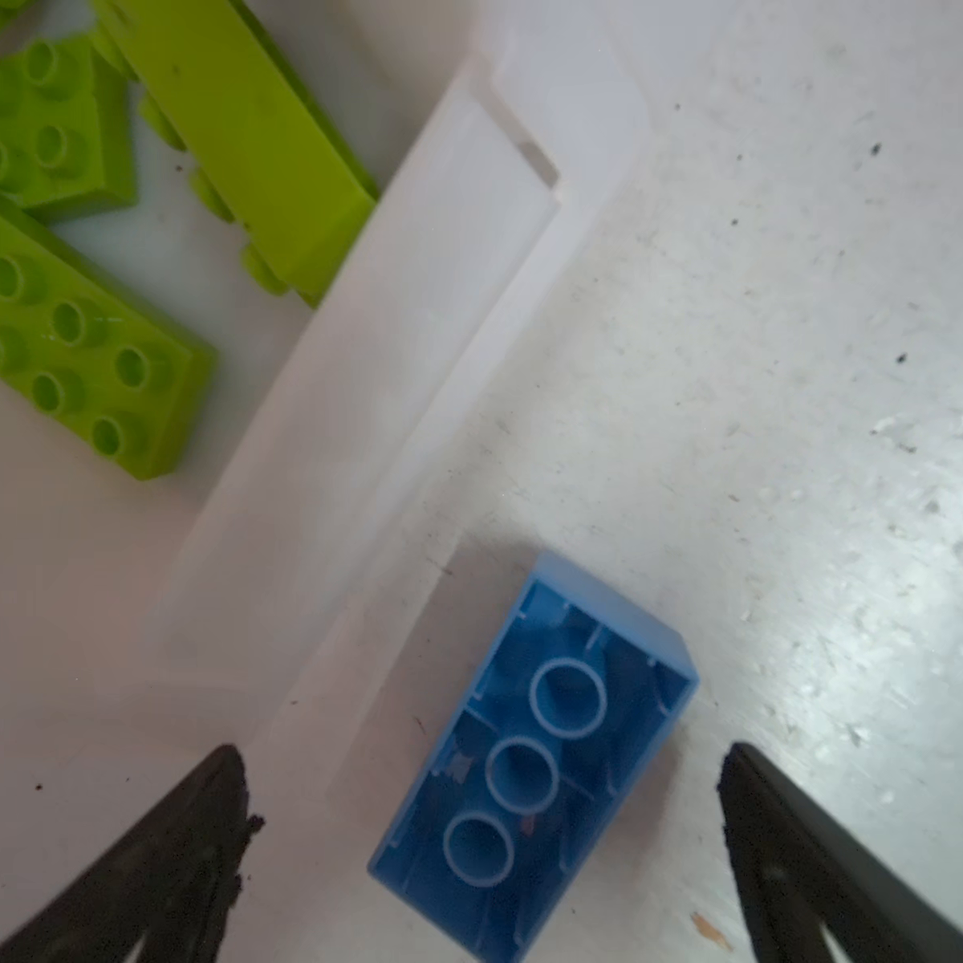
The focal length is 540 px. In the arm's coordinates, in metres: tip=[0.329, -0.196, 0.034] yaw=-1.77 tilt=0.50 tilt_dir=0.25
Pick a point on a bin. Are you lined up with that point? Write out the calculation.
Bin: pixel (401, 335)
Going straight down, the gripper lands at: (485, 769)
Gap right in the picture ≈ -0.008 m
Gap up in the picture ≈ 0.070 m
Picture right, in the arm's axes = (cos(yaw), sin(yaw)) = (cos(-1.77), sin(-1.77)) = (-0.198, -0.980)
Picture up, in the arm's axes = (-sin(yaw), cos(yaw)) = (0.980, -0.198)
Move = gap right · picture right + gap up · picture up = -0.008 · (-0.198, -0.980) + 0.070 · (0.980, -0.198) = (0.070, -0.006) m
Goal = tip + move = (0.329, -0.196) + (0.070, -0.006) = (0.399, -0.202) m
Distance to move = √(0.070² + (-0.006)²) = 0.070 m
Lined up (within 0.02 m)? 0.070 ≥ 0.02, so no
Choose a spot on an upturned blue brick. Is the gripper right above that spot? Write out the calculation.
Upturned blue brick: pixel (543, 735)
Going straight down, the gripper lands at: (485, 769)
Gap right in the picture ≈ 0.011 m
Gap up in the picture ≈ 0.007 m
Picture right, in the arm's axes = (cos(yaw), sin(yaw)) = (cos(-1.77), sin(-1.77)) = (-0.198, -0.980)
Picture up, in the arm's axes = (-sin(yaw), cos(yaw)) = (0.980, -0.198)
Move = gap right · picture right + gap up · picture up = 0.011 · (-0.198, -0.980) + 0.007 · (0.980, -0.198) = (0.005, -0.012) m
Goal = tip + move = (0.329, -0.196) + (0.005, -0.012) = (0.334, -0.208) m
Distance to move = √(0.005² + (-0.012)²) = 0.013 m
Lined up (within 0.02 m)? 0.013 < 0.02, so yes
